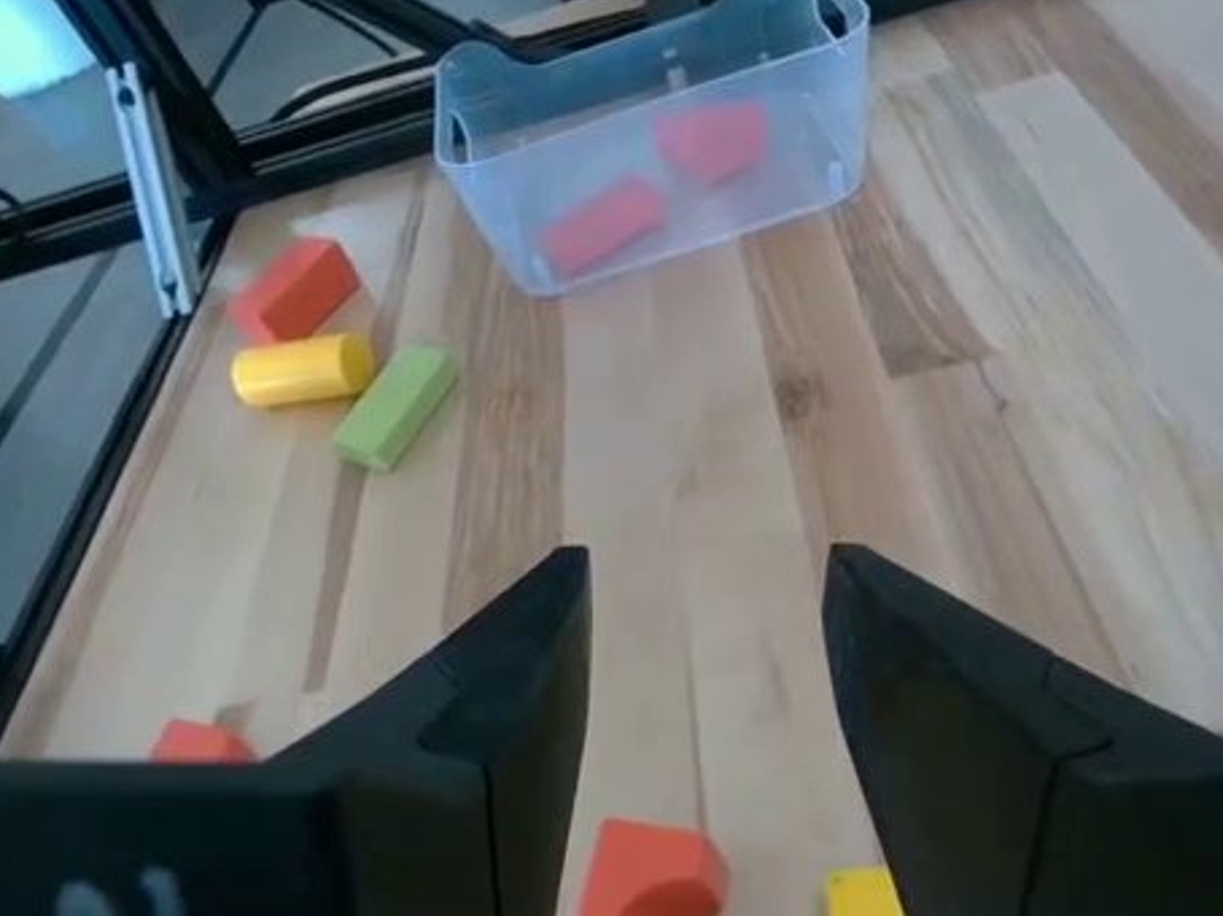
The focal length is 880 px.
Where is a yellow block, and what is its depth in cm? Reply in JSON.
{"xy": [319, 367], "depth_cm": 39.9}
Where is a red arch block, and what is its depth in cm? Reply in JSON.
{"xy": [658, 871], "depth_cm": 21.1}
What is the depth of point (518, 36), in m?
0.624
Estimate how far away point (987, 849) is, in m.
0.066
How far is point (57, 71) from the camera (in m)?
3.323
